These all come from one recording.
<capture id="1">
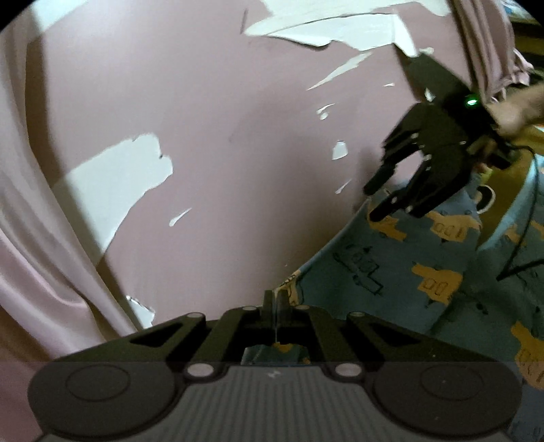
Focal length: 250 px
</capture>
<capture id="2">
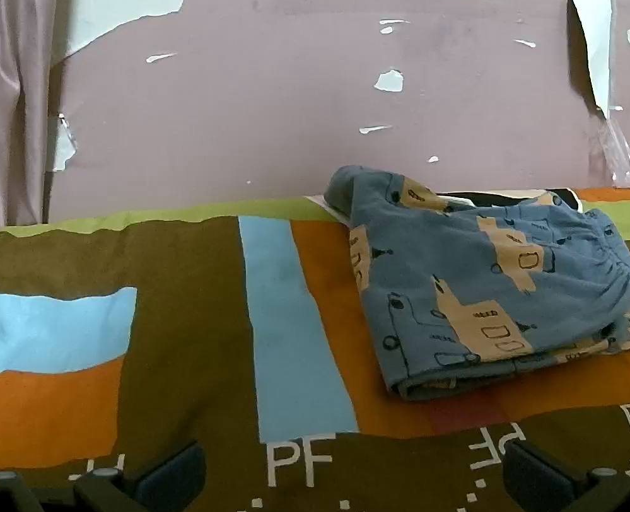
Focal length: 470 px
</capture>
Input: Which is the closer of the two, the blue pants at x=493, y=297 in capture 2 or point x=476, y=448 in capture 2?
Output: point x=476, y=448 in capture 2
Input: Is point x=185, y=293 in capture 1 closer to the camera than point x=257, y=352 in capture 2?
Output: no
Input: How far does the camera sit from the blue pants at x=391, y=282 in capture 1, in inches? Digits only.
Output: 9.3
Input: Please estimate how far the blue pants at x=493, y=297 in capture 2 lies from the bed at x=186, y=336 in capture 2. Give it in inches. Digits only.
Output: 7.4
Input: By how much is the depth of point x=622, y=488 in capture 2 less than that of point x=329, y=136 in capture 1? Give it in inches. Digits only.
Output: 10.8
